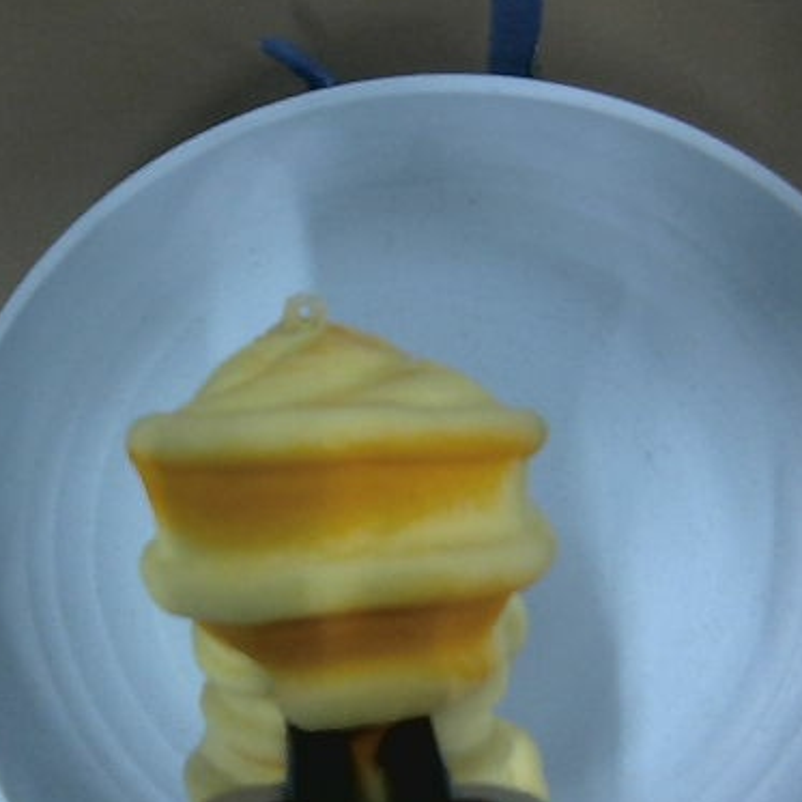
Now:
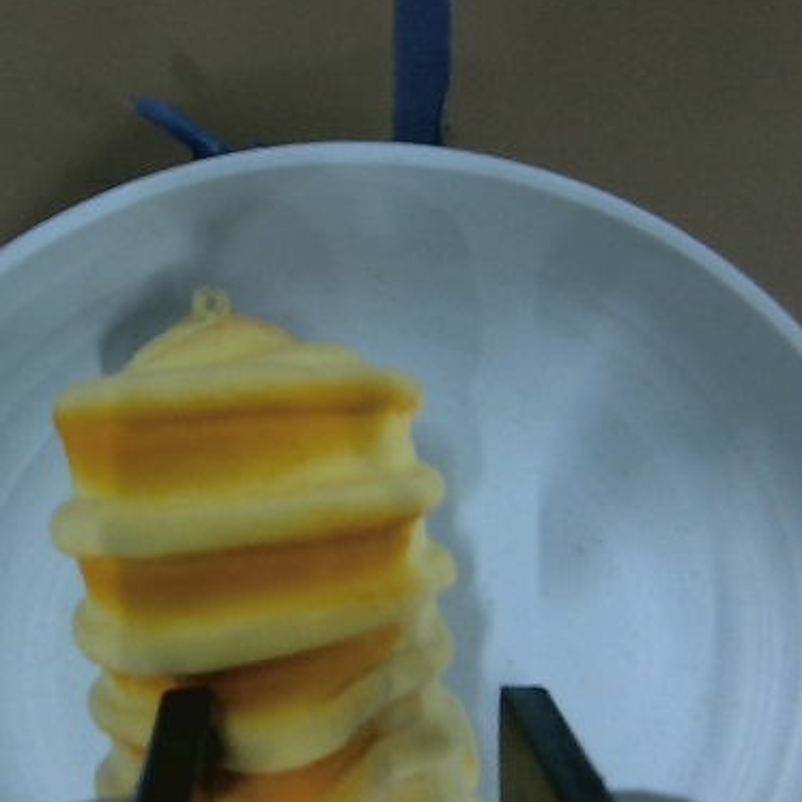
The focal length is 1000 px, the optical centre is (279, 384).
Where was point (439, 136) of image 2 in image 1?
[532, 73]
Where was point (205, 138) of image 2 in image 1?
[319, 72]
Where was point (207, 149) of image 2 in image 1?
[320, 81]
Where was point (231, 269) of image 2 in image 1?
[340, 191]
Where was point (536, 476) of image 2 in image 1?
[611, 387]
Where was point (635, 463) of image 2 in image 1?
[704, 377]
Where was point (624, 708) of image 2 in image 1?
[685, 603]
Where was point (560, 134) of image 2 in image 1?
[644, 71]
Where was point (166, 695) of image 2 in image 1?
moved
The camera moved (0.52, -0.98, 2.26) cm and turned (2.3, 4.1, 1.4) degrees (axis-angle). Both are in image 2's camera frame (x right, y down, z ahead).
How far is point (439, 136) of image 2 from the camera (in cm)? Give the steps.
In image 1: (532, 73)
Lens distortion: small
With the camera's turn undone = (532, 73) rotated by (-2.3, -4.1, -1.4) degrees = (448, 116)
Disparity in y = 116 - 136 = -20 px
Pixels from centre = 116 - 384 = -268 px
Depth = (focal length · move down - pixels from centre · move ahead) / disparity = (1000 · (-0.98) - (-268) · 2.26) / (-20) = (-980 - (-605.68)) / (-20) = -374.32 / (-20) = 18.7 cm
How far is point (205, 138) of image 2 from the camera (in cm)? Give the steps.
In image 1: (319, 72)
Lens distortion: small
With the camera's turn undone = (319, 72) rotated by (-2.3, -4.1, -1.4) degrees = (240, 116)
Disparity in x = 240 - 205 = 35 px
Pixels from centre = 240 - 279 = -39 px
Depth = (focal length · move right - pixels from centre · move ahead) / disparity = (1000 · 0.52 - (-39) · 2.26) / 35 = (520 - (-88.14)) / 35 = 608.14 / 35 = 17.4 cm
